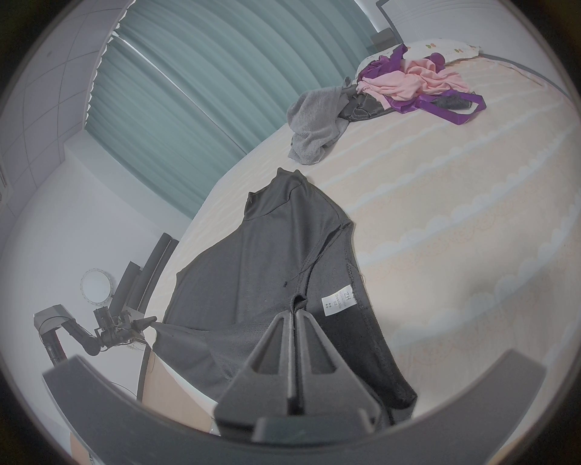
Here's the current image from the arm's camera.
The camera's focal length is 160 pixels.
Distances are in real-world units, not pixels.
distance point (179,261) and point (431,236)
About 864 millimeters.
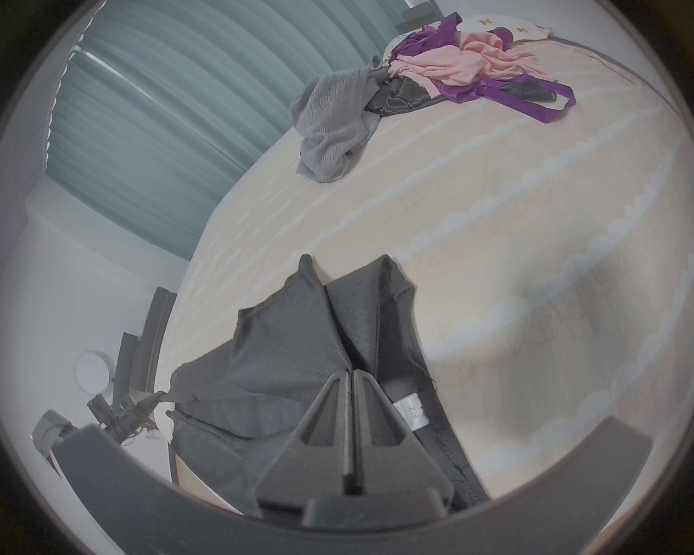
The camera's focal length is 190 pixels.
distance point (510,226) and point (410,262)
About 81 millimeters.
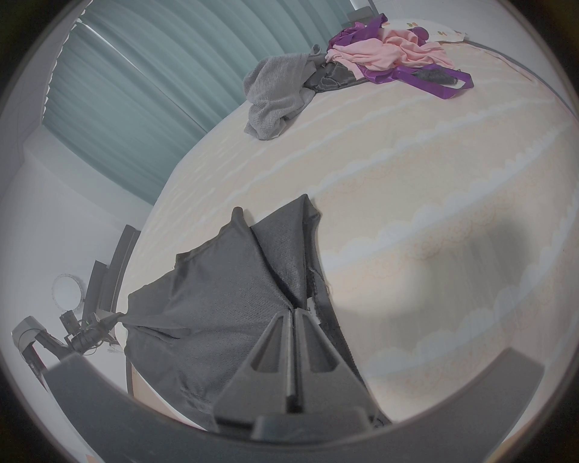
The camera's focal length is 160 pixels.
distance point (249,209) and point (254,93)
About 239 millimeters.
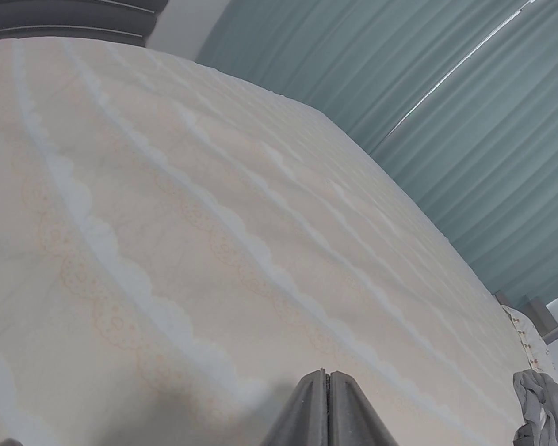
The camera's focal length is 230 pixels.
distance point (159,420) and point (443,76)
About 1713 millimeters.
